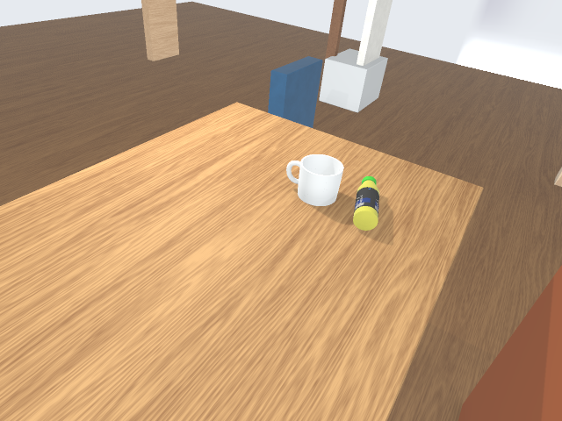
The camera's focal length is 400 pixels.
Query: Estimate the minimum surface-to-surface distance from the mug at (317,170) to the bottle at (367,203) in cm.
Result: 3.6
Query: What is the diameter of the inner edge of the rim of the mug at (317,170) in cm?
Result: 7.8
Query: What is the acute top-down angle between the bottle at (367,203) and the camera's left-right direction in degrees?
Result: 77
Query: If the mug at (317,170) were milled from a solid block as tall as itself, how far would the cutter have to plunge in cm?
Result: 6.2
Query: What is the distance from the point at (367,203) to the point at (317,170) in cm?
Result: 14.4
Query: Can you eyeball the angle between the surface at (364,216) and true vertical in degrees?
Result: 1
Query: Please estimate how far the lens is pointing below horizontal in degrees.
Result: 36
